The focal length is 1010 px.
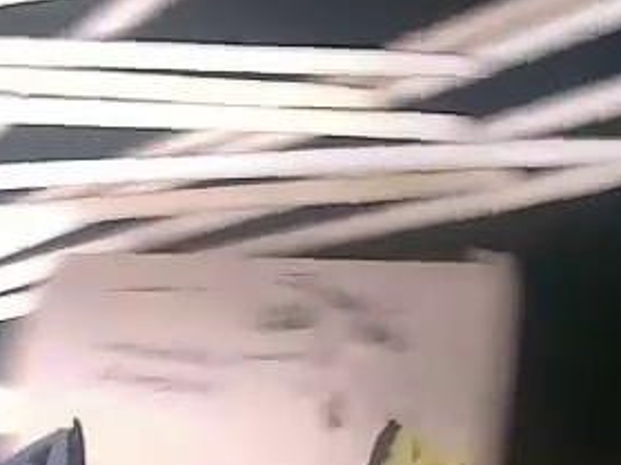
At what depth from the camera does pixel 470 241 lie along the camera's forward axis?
23.9cm

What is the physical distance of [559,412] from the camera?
0.798 feet

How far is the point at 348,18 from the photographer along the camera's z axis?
0.24m

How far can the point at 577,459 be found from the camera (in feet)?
0.80

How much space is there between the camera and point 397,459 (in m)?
0.13

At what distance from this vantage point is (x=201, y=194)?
0.24m

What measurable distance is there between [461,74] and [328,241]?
47 millimetres

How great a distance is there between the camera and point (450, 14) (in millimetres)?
235

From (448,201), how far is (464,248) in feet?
0.04

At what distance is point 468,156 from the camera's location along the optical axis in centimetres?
23.7

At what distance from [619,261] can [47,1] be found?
5.67 inches

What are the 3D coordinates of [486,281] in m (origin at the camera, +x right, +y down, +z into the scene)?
(0.031, 0.009, 0.183)

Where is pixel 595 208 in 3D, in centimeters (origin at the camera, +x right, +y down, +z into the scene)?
(6.3, -0.5, 23.9)

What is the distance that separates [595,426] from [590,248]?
0.137 ft

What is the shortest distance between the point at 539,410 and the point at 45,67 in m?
0.14

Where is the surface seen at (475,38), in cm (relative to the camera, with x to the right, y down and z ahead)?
(3.6, -4.3, 23.6)

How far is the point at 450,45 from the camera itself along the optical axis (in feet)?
0.77

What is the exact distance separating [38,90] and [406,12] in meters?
0.09
